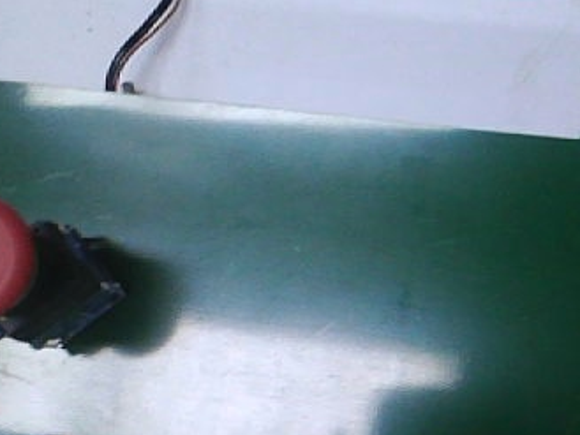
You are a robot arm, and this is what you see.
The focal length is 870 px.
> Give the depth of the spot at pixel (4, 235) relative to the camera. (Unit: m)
0.241
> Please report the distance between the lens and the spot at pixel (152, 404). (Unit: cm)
30.8
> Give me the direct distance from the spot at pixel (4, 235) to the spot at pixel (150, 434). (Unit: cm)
10.1
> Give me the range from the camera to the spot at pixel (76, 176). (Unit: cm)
33.0
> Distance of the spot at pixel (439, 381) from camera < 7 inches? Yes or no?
No
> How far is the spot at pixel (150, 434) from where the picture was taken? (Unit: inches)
12.0
